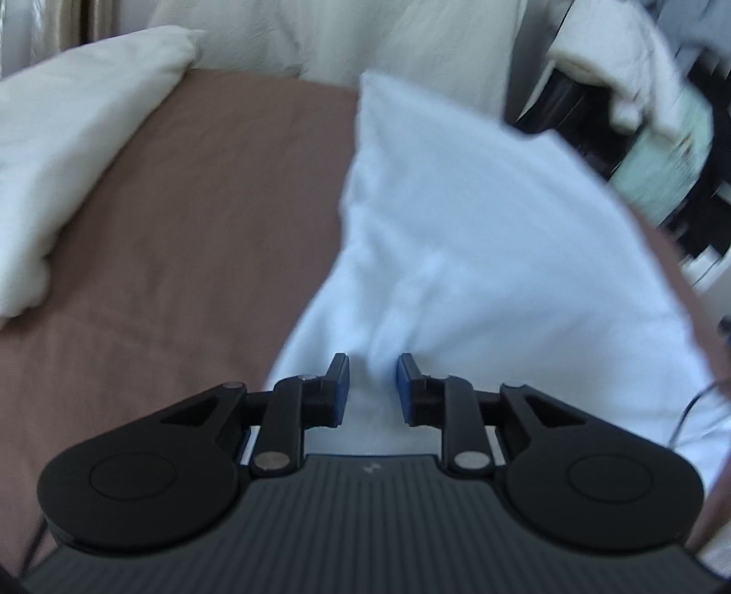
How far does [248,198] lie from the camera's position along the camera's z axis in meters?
0.249

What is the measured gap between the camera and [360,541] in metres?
0.042

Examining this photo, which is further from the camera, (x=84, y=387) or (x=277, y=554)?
(x=84, y=387)

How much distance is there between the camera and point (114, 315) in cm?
16.0

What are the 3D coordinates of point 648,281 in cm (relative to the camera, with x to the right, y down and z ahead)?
(42.1, -1.3, 39.0)

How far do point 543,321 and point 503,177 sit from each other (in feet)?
0.711

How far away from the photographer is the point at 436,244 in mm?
268

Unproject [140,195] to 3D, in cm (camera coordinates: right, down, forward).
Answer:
(-18.3, -7.5, 21.9)

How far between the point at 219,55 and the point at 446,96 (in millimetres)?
504

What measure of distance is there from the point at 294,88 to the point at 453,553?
0.516 metres

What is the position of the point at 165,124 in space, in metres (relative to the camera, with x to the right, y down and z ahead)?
(-0.220, -0.178, 0.286)

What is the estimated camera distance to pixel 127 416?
0.132m

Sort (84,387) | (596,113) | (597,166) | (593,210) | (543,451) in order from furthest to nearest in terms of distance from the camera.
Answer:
(597,166) > (596,113) > (593,210) > (84,387) > (543,451)

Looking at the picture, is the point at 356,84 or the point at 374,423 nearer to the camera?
the point at 374,423

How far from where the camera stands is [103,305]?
0.161 meters

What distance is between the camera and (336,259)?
0.777ft

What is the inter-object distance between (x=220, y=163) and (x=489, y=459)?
298 millimetres

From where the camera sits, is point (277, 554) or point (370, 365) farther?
point (370, 365)

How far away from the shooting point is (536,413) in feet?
0.272

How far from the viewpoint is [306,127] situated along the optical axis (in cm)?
34.6

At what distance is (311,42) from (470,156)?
16.13 inches

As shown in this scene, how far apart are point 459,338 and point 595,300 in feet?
0.666

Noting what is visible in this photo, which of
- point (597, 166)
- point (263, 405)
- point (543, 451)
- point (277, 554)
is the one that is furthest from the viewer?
point (597, 166)
